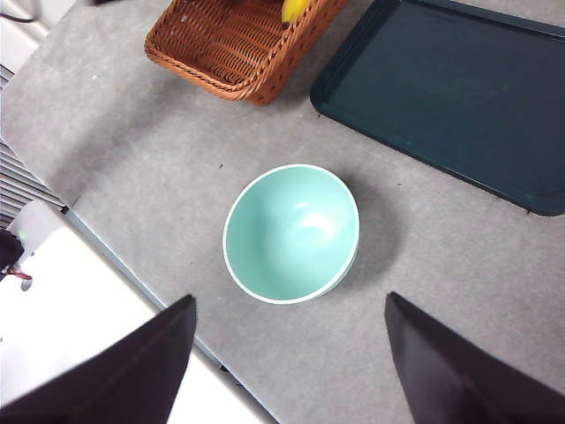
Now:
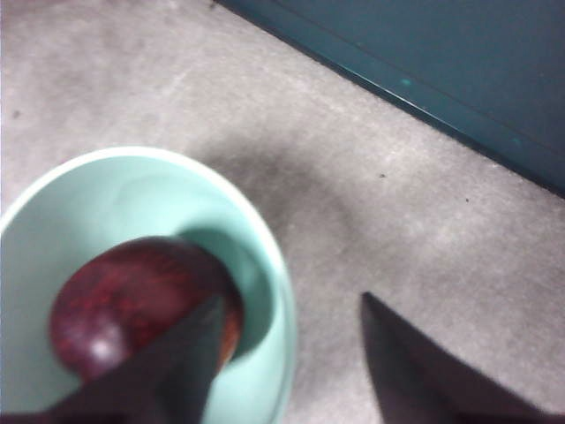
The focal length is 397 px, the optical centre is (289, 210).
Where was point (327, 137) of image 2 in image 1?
[373, 168]
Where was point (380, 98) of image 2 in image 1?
[397, 151]
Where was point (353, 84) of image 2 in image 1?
[385, 145]
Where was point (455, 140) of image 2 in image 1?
[432, 167]
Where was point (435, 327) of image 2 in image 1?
[425, 249]
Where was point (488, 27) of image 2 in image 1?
[446, 119]
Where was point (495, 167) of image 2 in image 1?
[452, 178]
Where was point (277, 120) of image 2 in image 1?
[349, 162]
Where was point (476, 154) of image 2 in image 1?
[442, 172]
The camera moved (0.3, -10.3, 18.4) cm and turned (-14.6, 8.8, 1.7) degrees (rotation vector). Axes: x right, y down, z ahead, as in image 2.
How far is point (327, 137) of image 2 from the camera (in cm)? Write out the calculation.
In image 1: (373, 168)
Lens distortion: small
Corrected for the turn = (373, 168) rotated by (14.6, -8.8, -1.7) degrees = (311, 61)
Disparity in y = 61 − 137 = -76 px
Pixels from centre = 61 − 210 = -149 px
Depth = (focal length × move down − pixels from centre × move ahead) ÷ disparity = (397 × (-10.3) − (-149) × 18.4) ÷ (-76) = (-4089.1 − (-2741.6)) ÷ (-76) = -1347.5 ÷ (-76) = 17.7 cm
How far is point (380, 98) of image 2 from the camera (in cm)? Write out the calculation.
In image 1: (397, 151)
Lens distortion: small
Corrected for the turn = (397, 151) rotated by (14.6, -8.8, -1.7) degrees = (335, 42)
Disparity in y = 42 − 98 = -56 px
Pixels from centre = 42 − 210 = -168 px
Depth = (focal length × move down − pixels from centre × move ahead) ÷ disparity = (397 × (-10.3) − (-168) × 18.4) ÷ (-56) = (-4089.1 − (-3091.2)) ÷ (-56) = -997.9 ÷ (-56) = 17.8 cm
